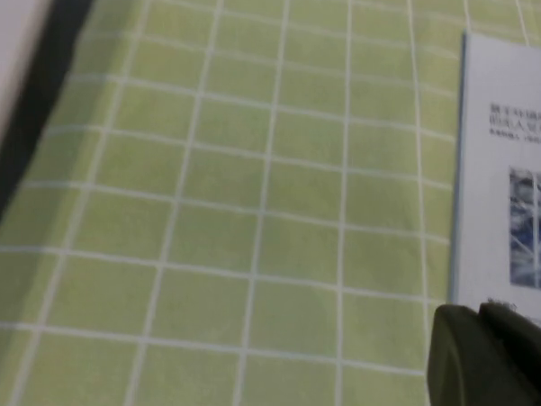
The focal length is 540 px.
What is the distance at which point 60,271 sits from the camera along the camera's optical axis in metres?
0.295

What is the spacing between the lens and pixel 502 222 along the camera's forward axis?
0.370 meters

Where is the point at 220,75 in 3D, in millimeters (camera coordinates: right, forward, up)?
(-36, 393, 92)

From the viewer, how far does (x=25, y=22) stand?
0.386 m

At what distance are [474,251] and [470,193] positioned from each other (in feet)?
0.146

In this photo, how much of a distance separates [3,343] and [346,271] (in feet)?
0.626

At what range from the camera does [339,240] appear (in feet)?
1.116

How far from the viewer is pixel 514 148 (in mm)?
408

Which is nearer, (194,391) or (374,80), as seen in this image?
(194,391)

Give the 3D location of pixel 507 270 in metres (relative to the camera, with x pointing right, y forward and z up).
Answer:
(0.151, 0.352, -0.043)

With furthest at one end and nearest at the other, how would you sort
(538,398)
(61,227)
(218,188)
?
(218,188)
(61,227)
(538,398)

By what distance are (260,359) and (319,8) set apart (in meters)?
0.296

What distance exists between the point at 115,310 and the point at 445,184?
0.764 feet

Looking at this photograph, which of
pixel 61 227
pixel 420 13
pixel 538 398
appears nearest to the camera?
pixel 538 398

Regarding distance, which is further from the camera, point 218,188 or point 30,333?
point 218,188

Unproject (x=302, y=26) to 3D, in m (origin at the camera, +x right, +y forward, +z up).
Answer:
(0.025, 0.436, 0.140)

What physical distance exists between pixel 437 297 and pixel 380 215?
62 millimetres

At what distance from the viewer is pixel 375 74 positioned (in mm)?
423

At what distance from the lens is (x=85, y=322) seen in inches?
11.17

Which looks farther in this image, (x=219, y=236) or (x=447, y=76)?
(x=447, y=76)

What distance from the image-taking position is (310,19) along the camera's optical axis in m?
0.442

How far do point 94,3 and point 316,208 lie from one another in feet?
0.753

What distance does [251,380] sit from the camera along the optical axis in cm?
28.6
